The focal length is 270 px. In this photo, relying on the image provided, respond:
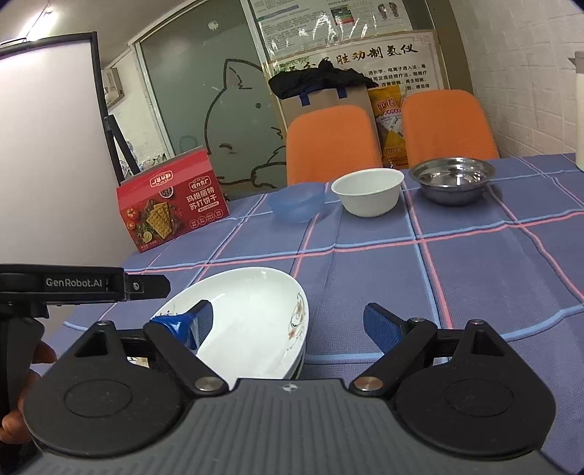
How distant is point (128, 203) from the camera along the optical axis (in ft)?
1.63

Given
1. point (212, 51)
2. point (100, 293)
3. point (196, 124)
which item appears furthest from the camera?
point (196, 124)

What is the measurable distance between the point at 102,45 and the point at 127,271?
5.714 feet

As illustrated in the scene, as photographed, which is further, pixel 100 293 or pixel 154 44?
pixel 154 44

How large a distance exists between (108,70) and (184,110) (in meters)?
0.80

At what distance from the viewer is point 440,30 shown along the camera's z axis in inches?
35.79

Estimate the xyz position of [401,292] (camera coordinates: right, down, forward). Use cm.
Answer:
(10.4, 5.2, 24.4)

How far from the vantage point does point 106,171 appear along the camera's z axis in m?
0.65

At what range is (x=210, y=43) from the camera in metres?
1.25

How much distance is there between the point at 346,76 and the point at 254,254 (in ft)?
3.41

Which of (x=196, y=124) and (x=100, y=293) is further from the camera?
(x=196, y=124)

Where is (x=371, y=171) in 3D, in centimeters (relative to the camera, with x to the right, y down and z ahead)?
(13.3, -11.3, 43.7)

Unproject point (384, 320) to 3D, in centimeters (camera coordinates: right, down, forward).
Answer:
(3.9, 3.5, 10.7)

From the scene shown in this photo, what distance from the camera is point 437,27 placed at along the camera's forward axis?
0.91m

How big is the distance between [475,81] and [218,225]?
1358 mm

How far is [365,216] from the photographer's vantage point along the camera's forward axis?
38.9cm

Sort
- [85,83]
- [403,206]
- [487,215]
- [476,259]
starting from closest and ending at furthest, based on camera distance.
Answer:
[476,259], [487,215], [403,206], [85,83]

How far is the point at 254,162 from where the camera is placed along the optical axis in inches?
63.27

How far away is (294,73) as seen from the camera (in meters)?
1.14

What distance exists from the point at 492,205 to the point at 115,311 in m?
0.59

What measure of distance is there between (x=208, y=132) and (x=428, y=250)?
1.60m

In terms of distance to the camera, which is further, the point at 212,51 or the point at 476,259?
the point at 212,51

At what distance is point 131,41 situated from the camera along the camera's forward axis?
1.25 meters
